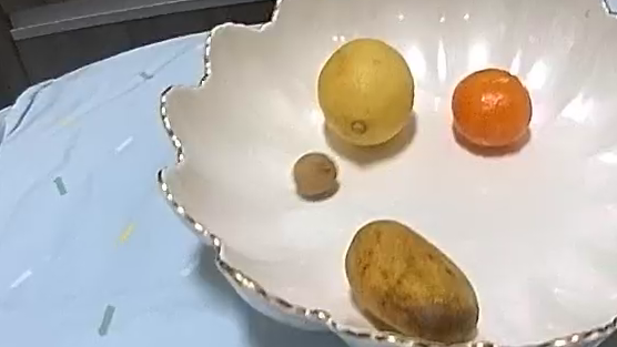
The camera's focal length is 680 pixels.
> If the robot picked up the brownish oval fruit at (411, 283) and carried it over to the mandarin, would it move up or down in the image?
up
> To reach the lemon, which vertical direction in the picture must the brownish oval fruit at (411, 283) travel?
up
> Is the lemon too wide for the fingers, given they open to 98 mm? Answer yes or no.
no
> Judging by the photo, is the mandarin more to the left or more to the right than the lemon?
right
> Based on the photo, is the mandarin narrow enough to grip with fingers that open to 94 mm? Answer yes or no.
yes
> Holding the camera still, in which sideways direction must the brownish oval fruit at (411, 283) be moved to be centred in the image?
left
